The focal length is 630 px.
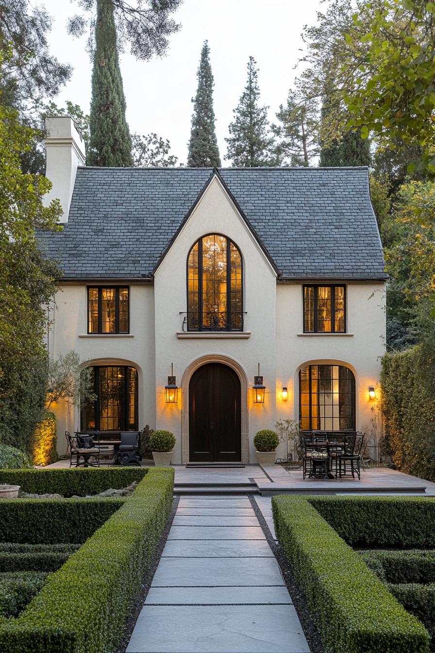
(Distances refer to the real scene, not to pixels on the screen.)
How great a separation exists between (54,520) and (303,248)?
1372cm

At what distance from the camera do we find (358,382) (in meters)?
20.8

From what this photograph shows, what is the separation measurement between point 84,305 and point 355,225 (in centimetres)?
981

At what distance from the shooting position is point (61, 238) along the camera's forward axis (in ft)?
71.9

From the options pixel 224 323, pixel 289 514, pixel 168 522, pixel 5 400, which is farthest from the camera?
pixel 224 323

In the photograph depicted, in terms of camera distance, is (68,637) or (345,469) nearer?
(68,637)

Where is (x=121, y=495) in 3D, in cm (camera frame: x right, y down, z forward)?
(-197, 347, 1303)

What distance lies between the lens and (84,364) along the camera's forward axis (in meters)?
21.0

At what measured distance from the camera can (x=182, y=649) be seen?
5867mm

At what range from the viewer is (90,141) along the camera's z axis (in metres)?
37.2

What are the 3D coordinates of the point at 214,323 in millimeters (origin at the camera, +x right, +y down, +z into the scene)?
(-85, -85, 20281)

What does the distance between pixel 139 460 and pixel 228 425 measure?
3162mm

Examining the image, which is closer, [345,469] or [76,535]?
[76,535]

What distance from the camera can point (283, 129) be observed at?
4381 centimetres

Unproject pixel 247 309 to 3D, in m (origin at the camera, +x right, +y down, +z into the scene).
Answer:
(0.95, -0.55, 20.20)

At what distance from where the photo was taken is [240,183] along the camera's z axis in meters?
23.9

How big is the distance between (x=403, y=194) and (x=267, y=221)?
21.1ft

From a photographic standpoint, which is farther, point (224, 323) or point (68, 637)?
point (224, 323)

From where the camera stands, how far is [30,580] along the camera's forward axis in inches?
273

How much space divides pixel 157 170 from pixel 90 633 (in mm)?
21281

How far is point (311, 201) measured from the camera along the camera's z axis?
23.3 m

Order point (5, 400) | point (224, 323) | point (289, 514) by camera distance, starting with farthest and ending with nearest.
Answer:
point (224, 323) > point (5, 400) > point (289, 514)

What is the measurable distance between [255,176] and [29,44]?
10.8 meters
